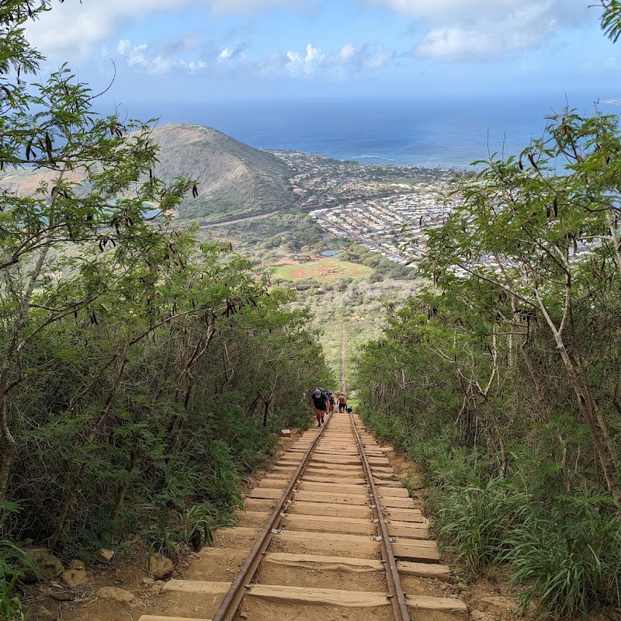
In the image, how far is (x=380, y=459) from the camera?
1186 centimetres

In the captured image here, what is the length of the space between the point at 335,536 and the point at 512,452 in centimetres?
259

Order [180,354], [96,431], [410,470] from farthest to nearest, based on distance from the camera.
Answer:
[410,470] → [180,354] → [96,431]

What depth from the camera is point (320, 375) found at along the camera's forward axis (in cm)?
3262

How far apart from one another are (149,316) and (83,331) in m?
0.83

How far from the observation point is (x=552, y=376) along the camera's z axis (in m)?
5.78

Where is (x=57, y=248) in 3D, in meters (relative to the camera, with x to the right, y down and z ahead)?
(-2.32, -0.57, 4.49)

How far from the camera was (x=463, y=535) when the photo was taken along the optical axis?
5543 millimetres

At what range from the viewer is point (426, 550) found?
18.9ft

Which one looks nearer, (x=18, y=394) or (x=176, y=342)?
(x=18, y=394)

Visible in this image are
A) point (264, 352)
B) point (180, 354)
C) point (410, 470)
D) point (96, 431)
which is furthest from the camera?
point (264, 352)

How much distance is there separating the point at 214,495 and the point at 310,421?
13.7m

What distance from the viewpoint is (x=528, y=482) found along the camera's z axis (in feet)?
19.7

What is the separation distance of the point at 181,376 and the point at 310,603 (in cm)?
351

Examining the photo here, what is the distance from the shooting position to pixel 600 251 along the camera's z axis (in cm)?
535

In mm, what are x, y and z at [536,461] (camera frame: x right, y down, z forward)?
(2614, 1750, 5656)

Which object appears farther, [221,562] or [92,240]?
[221,562]

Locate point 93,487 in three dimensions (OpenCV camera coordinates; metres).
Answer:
(-2.35, 1.93, 5.30)

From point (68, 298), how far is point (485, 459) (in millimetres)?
7406

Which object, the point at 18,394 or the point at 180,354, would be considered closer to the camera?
the point at 18,394

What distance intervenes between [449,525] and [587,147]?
14.2 feet

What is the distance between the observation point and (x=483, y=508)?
5824 mm

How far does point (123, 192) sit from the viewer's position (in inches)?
215
